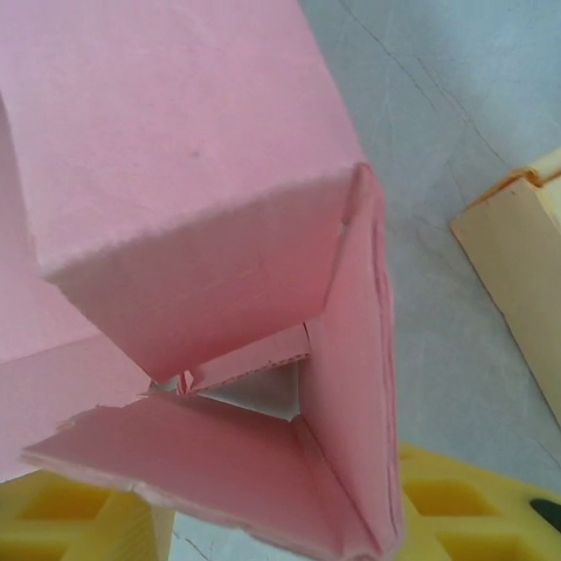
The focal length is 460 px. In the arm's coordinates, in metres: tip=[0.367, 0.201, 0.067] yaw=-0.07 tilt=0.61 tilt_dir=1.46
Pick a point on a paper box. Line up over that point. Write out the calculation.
Paper box: at (544, 239)
Spot straight below the gripper: (252, 426)
Error right in the image ≈ 0.076 m
Error up in the image ≈ 0.048 m
Image right, in the arm's axes = (cos(yaw), sin(yaw)) = (cos(-0.07), sin(-0.07)) = (0.998, -0.070)
Image up, in the arm's axes = (-sin(yaw), cos(yaw)) = (0.070, 0.998)
Move = error right * image right + error up * image up = 0.076 * (0.998, -0.070) + 0.048 * (0.070, 0.998) = (0.079, 0.043) m
New position = tip + move = (0.367, 0.201) + (0.079, 0.043) = (0.446, 0.244) m
Distance to move = sqrt(0.079^2 + 0.043^2) = 0.090 m
Lined up to begin with (within 0.02 m)? 0.090 >= 0.02, so no
